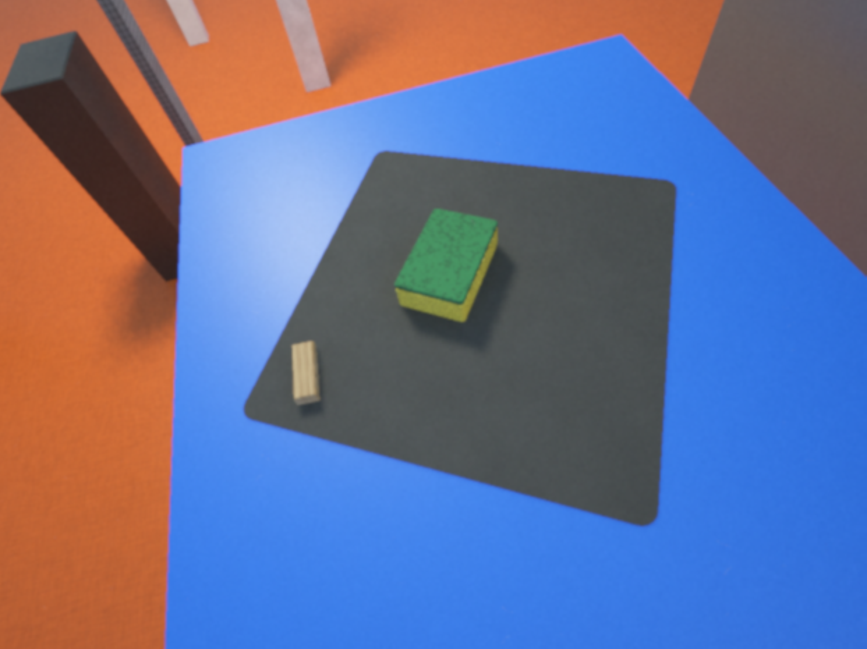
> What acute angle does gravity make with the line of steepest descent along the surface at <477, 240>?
Approximately 90°.
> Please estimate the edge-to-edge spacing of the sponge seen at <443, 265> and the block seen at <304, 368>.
Approximately 9.0 cm.
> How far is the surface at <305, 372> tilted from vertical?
Approximately 89°.
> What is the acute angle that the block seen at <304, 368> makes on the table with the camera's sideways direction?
Approximately 79°.
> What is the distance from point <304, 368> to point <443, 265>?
Approximately 15.9 cm.
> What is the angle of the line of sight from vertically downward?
Approximately 34°.
